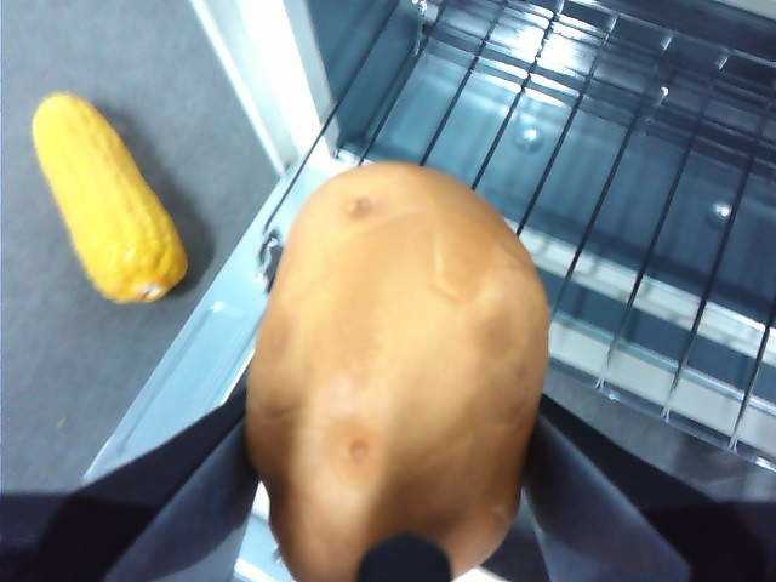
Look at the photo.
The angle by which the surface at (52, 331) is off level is 0 degrees.
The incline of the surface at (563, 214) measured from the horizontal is 5 degrees.
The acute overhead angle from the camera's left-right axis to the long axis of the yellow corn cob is 60 degrees.
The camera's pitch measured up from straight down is 18 degrees.
